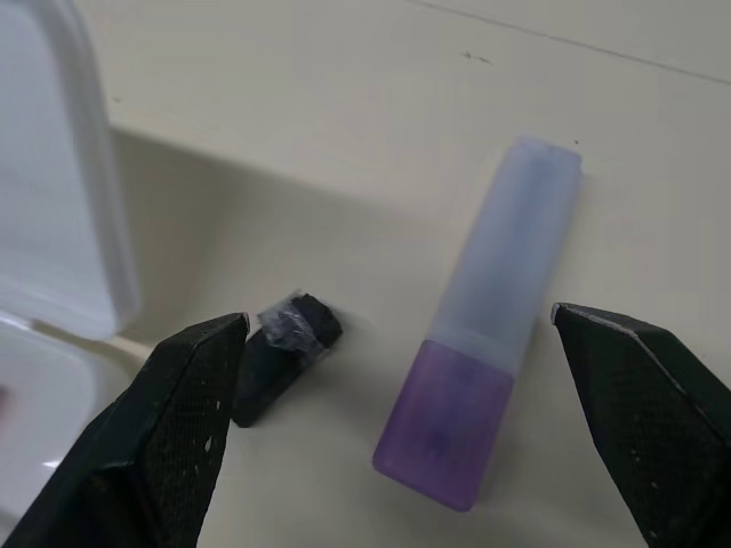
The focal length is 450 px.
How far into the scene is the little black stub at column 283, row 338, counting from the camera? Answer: 12.3cm
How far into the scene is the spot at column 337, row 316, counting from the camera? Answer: 13.6cm
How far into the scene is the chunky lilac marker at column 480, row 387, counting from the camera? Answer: 11.8cm
